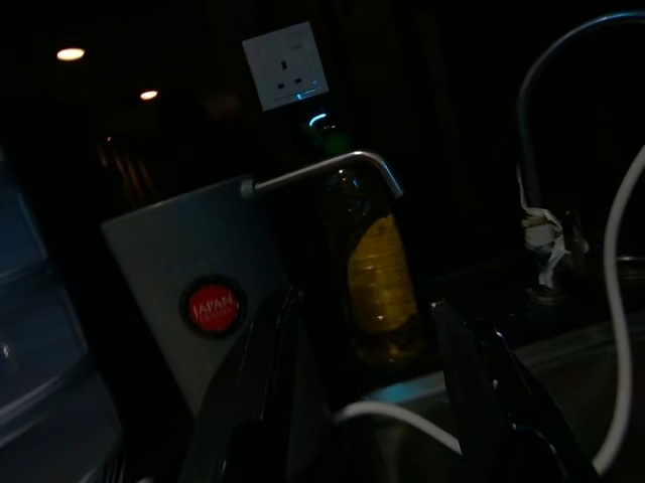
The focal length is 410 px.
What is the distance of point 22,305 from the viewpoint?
0.36 metres

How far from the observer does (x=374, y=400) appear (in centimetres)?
41.9

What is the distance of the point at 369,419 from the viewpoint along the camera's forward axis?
40.7cm

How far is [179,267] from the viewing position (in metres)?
0.30

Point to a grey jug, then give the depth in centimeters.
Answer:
(190, 292), 30.8 centimeters

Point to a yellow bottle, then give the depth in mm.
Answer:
(375,278), 452 mm

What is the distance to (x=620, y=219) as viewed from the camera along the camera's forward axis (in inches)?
15.06

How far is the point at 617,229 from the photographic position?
38.7 centimetres

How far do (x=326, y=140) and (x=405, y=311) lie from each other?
0.679 feet

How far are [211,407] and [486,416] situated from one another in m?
0.05

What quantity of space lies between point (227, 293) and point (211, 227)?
0.05 m

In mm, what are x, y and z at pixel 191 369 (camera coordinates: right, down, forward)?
(-109, 104, 328)

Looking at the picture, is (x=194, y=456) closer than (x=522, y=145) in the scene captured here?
Yes

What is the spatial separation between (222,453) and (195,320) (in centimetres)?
26.7

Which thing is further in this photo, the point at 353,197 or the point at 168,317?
the point at 353,197

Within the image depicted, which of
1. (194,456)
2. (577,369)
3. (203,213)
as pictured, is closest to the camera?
(194,456)

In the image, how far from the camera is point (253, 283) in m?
0.33

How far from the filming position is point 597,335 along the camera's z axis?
0.43m

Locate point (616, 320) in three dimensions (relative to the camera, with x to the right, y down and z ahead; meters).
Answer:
(0.282, 0.079, 0.399)
